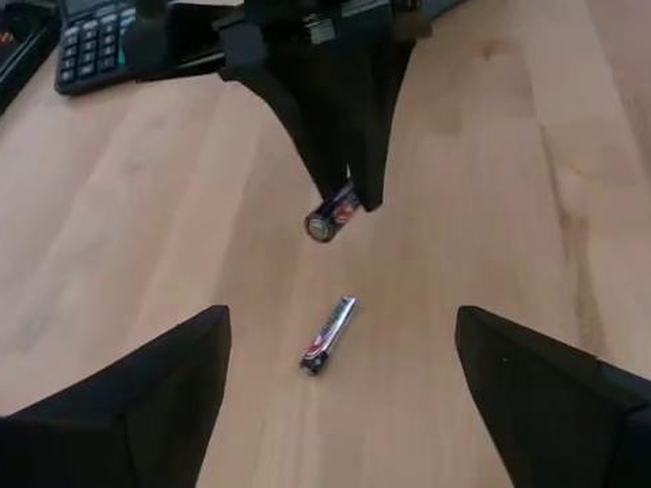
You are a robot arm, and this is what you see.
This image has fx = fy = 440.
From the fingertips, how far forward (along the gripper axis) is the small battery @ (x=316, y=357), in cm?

~8.9 centimetres

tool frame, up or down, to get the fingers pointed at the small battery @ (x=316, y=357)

Down

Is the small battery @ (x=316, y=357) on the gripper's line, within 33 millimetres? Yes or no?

No

